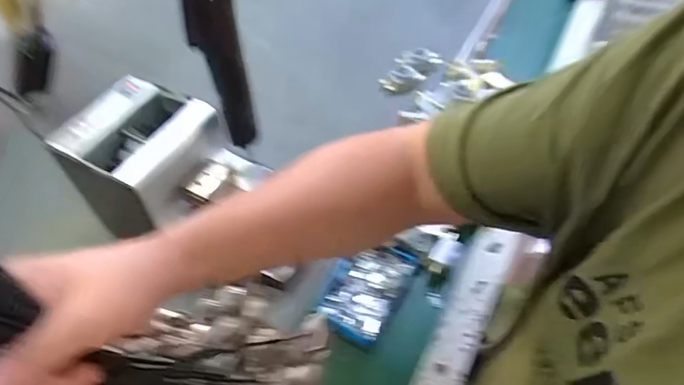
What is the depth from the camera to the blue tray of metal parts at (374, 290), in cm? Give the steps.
Opposite edges: (393, 246), (339, 336)
Physical span parallel to the image plane ≈ 11.6 cm
Span in pixels = sqrt((393 - 339)^2 + (336 - 246)^2) = 105 px
Focal length ≈ 460 px
Distance from the camera = focal length * physical span / span in pixels = 460 * 11.6 / 105 = 50.8 cm
